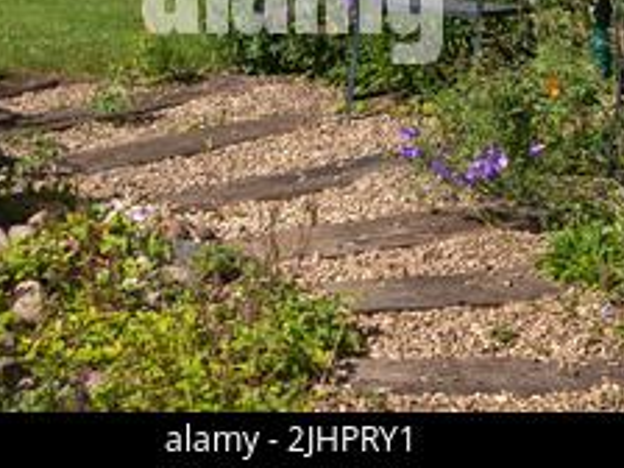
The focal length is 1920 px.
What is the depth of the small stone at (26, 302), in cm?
497.3
